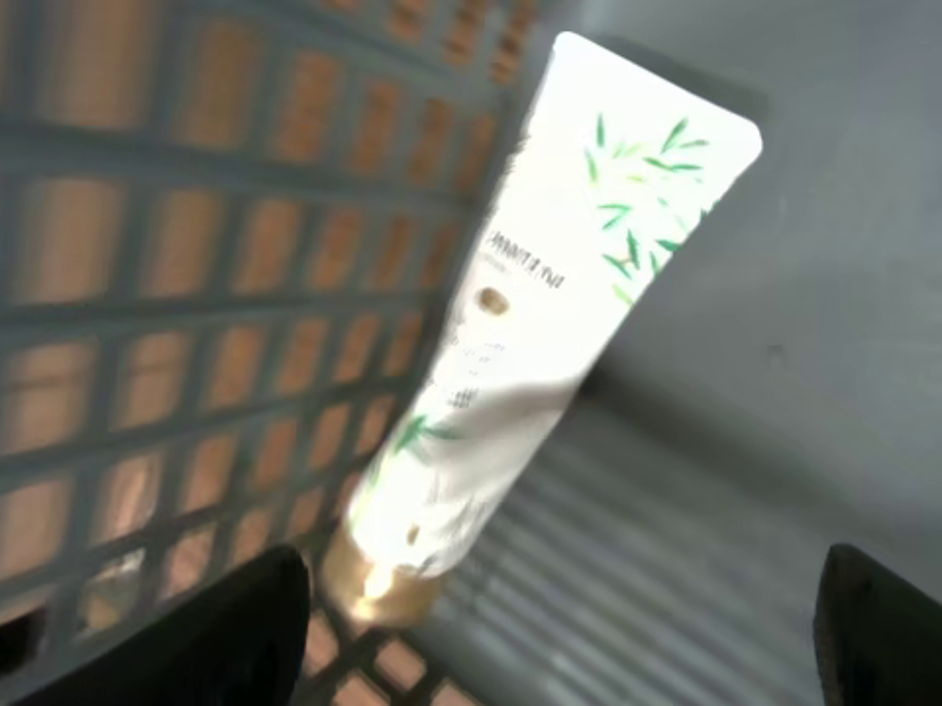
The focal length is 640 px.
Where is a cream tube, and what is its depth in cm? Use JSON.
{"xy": [632, 155], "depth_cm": 19.2}
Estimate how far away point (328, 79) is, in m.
0.152
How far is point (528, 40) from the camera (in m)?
0.204
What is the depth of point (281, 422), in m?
0.201
